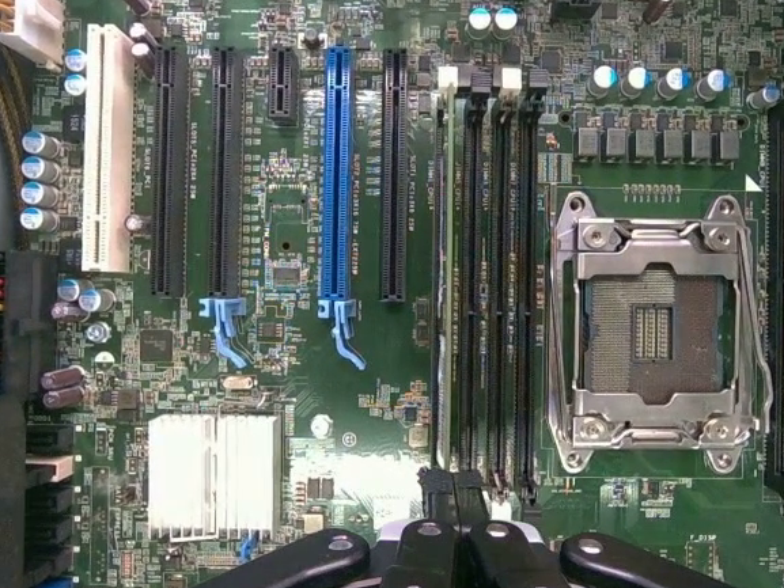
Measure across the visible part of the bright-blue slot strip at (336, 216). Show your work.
True size ≈ 11.0 cm
Opposite edges: (330, 48), (342, 356)
Size in pixels = sqrt((342 - 330)^2 + (356 - 48)^2) = 308 px
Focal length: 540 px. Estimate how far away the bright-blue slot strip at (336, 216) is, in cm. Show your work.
Distance = focal length * true size / size in pixels = 540 * 11.0 / 308 = 19.3 cm
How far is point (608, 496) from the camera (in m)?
0.20
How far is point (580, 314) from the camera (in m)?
0.20
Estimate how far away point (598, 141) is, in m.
0.20
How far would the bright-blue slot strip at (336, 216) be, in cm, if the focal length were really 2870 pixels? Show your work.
Distance = focal length * true size / size in pixels = 2870 * 11.0 / 308 = 102.5 cm
